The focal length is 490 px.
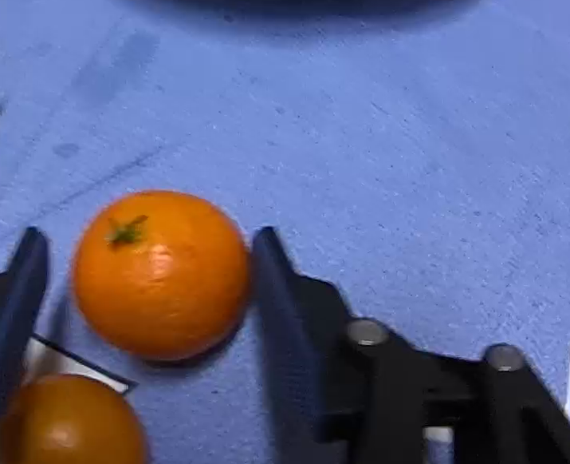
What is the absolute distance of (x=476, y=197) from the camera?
0.152 m

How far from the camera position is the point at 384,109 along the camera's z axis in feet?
0.557

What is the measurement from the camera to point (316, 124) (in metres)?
0.167

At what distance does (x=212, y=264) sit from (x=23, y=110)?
11.8 centimetres

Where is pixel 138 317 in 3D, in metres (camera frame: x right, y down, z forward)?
(-0.032, 0.020, 0.106)

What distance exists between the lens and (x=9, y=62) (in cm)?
18.3

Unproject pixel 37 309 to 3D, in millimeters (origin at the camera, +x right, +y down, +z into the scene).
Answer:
(-54, 20, 101)

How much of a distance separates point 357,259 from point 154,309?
0.208 ft

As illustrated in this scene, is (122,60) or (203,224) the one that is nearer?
(203,224)

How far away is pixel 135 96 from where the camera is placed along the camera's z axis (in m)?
0.173

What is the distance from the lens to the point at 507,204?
5.94 inches

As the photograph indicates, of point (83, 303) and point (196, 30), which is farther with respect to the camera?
point (196, 30)

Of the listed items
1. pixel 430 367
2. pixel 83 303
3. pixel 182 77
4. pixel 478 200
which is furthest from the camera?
pixel 182 77

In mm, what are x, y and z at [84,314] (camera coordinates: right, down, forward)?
(-47, 22, 112)

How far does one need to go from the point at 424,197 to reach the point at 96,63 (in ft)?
0.453

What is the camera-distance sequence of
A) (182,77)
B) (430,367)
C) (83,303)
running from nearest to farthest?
(430,367), (83,303), (182,77)

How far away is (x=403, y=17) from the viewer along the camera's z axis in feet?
0.634

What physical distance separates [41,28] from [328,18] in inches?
5.29

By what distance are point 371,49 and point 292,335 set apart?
13.1 centimetres

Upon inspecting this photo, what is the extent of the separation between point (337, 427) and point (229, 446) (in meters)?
0.053

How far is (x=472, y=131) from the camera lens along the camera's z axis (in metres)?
0.165

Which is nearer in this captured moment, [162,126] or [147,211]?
[147,211]

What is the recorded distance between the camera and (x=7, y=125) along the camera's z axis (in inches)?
6.54
